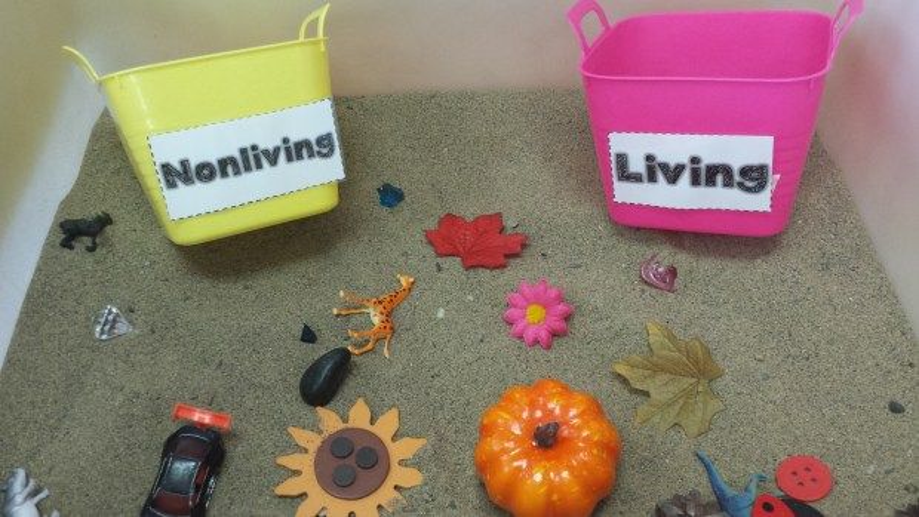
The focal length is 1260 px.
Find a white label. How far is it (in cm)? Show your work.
Pixel: (246, 159)
Opposite edges: (159, 178), (337, 138)
Size in pixels = √((337 − 159)² + (178 − 138)²) = 182 px
Actual size ≈ 10.5 cm
Depth = focal length × actual size ÷ size in pixels = 1260 × 10.5 ÷ 182 = 72.7 cm
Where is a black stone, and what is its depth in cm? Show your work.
Pixel: (325, 377)
Opposite edges: (306, 402), (346, 348)
Size in pixels = √((346 − 306)² + (402 − 348)²) = 67 px
Actual size ≈ 3.8 cm
Depth = focal length × actual size ÷ size in pixels = 1260 × 3.8 ÷ 67 = 71.5 cm
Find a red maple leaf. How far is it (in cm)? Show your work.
Pixel: (475, 240)
Opposite edges: (424, 233), (522, 248)
Size in pixels = √((522 − 424)² + (248 − 233)²) = 99 px
Actual size ≈ 6.2 cm
Depth = focal length × actual size ÷ size in pixels = 1260 × 6.2 ÷ 99 = 78.9 cm
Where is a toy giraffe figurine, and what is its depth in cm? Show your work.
Pixel: (375, 314)
Opposite edges: (350, 350), (406, 274)
Size in pixels = √((406 − 350)² + (350 − 274)²) = 94 px
Actual size ≈ 5.6 cm
Depth = focal length × actual size ÷ size in pixels = 1260 × 5.6 ÷ 94 = 75.1 cm
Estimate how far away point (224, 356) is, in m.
0.747
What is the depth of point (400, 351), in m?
0.739
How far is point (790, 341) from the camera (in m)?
0.718
